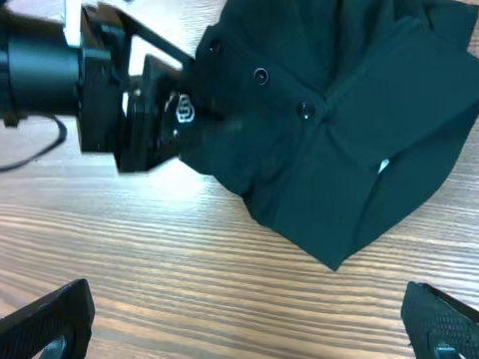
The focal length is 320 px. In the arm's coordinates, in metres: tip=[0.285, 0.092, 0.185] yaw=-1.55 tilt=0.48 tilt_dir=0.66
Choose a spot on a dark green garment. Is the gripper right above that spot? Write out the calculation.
Dark green garment: at (354, 88)
Spot straight below the gripper: (321, 209)
Offset right in the picture ≈ 0.026 m
Offset up in the picture ≈ 0.098 m
Picture right, in the arm's axes = (cos(yaw), sin(yaw)) = (cos(-1.55), sin(-1.55)) = (0.021, -1.000)
Picture up, in the arm's axes = (-sin(yaw), cos(yaw)) = (1.000, 0.021)
Move = offset right × picture right + offset up × picture up = 0.026 × (0.021, -1.000) + 0.098 × (1.000, 0.021) = (0.099, -0.024) m
Target = tip + move = (0.285, 0.092) + (0.099, -0.024) = (0.384, 0.068) m
Length of the move = √(0.099² + (-0.024)²) = 0.102 m
Lined up (within 0.02 m)? 0.102 ≥ 0.02, so no
